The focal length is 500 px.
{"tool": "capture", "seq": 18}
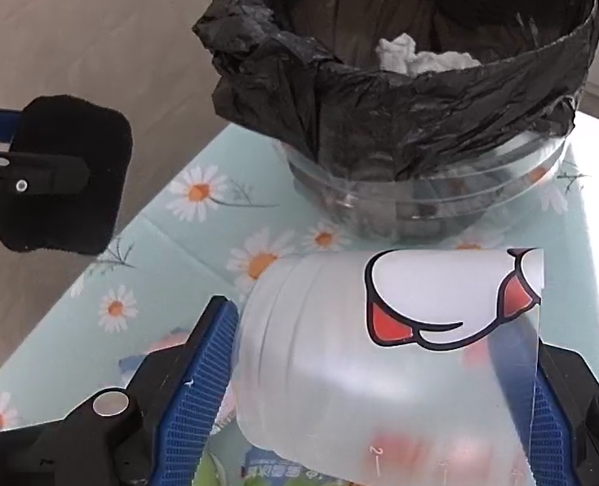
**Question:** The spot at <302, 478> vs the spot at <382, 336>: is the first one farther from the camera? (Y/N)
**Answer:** Y.

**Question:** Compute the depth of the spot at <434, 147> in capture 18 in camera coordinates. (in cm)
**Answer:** 23.4 cm.

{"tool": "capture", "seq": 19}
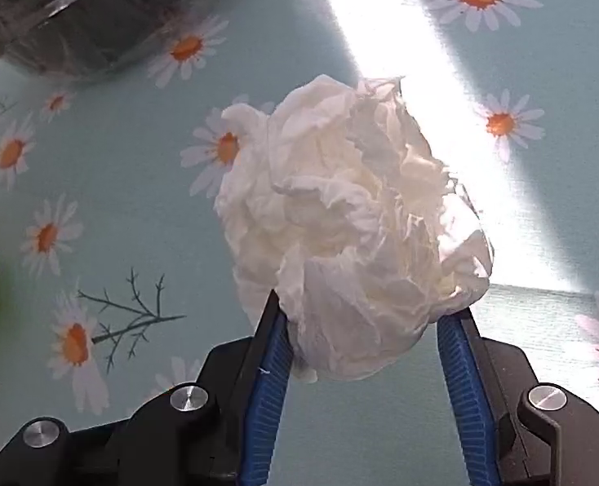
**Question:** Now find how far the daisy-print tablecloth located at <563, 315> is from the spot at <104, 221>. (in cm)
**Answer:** 23.1 cm.

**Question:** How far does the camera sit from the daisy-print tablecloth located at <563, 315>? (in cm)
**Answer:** 16.7 cm.

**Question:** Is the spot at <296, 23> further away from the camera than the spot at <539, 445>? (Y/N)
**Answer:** Y.

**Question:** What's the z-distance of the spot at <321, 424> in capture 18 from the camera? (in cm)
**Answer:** 10.8 cm.

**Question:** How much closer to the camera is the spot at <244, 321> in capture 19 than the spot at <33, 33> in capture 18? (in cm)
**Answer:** 25.7 cm.

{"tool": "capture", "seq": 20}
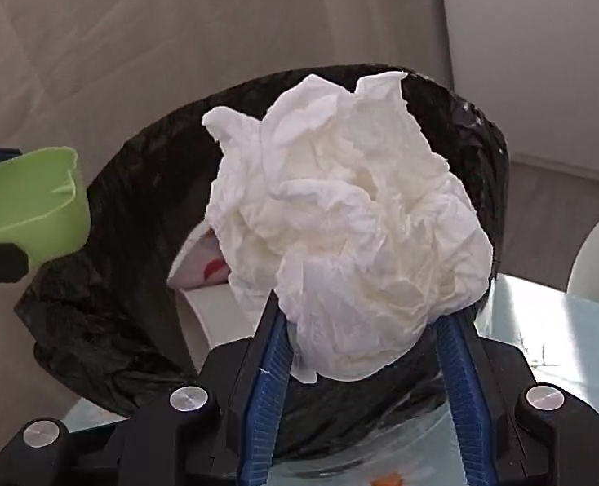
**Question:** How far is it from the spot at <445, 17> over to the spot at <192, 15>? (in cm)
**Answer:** 89.3 cm.

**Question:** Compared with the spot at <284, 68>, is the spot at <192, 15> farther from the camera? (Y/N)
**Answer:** N.

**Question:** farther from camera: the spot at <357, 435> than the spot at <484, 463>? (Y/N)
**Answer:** Y.

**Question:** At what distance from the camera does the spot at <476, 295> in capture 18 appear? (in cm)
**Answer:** 9.8 cm.

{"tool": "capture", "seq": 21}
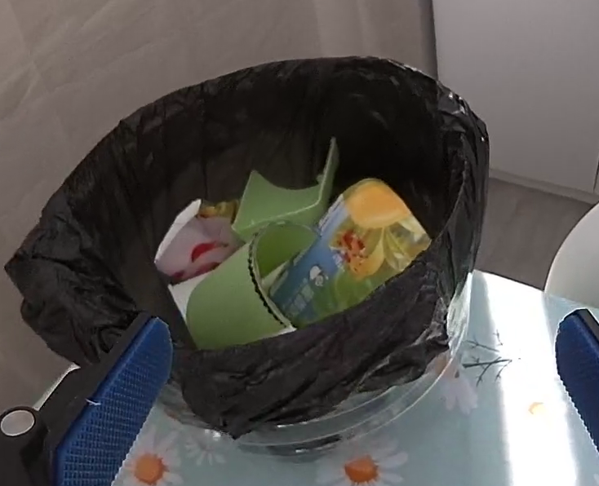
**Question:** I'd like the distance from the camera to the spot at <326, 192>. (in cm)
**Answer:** 33.2 cm.

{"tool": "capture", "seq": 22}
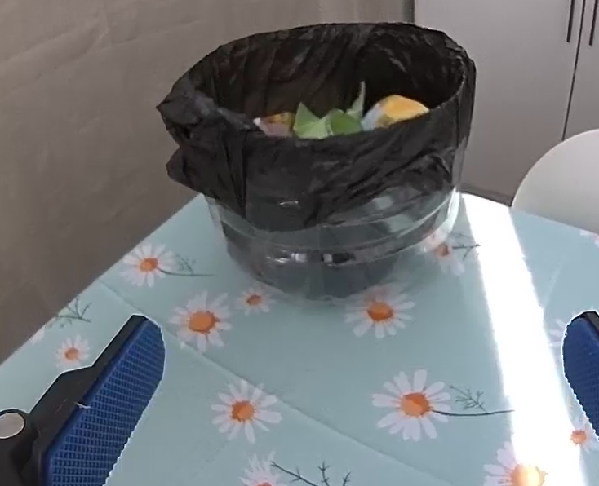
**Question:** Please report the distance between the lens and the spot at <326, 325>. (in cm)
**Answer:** 43.5 cm.

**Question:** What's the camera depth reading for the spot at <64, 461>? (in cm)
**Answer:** 7.5 cm.

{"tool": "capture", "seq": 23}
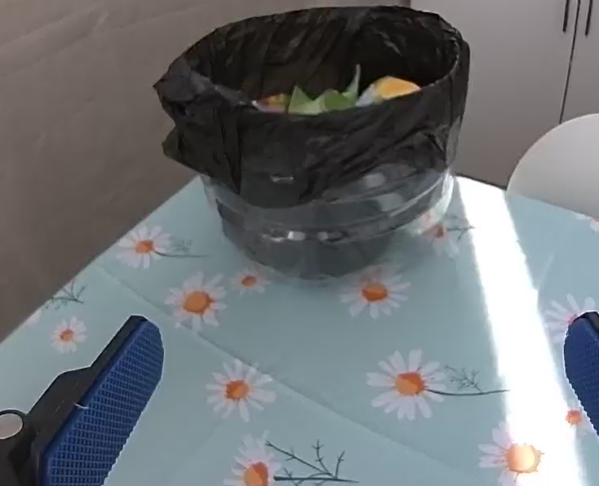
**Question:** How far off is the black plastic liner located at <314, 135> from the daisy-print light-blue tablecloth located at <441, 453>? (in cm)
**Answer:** 23.6 cm.

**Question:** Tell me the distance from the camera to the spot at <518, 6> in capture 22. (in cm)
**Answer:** 114.7 cm.

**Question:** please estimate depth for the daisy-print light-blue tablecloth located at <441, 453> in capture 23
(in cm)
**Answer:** 32.3 cm.

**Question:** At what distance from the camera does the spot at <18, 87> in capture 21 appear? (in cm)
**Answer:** 49.8 cm.

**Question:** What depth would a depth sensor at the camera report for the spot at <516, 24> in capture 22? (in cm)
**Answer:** 118.4 cm.

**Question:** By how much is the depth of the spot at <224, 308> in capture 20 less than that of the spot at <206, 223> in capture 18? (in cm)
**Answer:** 7.8 cm.

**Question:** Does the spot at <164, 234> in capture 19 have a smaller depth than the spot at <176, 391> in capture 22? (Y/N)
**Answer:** Y.

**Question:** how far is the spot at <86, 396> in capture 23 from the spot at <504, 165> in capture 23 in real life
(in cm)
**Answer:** 161.2 cm.

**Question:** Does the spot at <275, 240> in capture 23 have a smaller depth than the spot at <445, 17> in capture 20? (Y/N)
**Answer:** Y.

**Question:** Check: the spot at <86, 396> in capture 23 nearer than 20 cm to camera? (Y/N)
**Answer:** Y.

